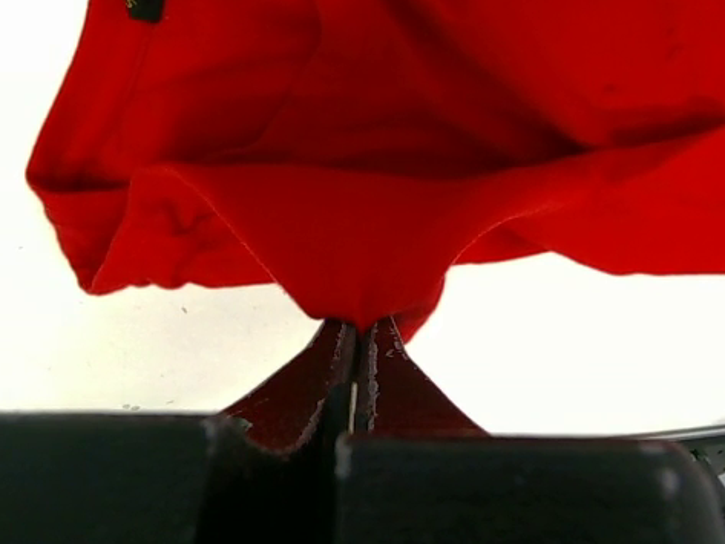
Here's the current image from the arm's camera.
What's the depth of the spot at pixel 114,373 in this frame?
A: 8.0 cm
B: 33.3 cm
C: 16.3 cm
B: 33.3 cm
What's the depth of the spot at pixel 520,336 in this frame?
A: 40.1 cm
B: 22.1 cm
A: 40.1 cm
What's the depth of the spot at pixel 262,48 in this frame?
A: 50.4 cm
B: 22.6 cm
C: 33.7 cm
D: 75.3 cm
B: 22.6 cm
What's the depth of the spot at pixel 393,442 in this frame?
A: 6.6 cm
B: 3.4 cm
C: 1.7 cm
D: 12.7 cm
B: 3.4 cm
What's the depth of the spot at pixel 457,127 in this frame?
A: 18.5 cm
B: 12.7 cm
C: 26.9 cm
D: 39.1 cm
C: 26.9 cm
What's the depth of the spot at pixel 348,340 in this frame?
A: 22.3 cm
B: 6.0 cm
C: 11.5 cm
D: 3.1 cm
C: 11.5 cm
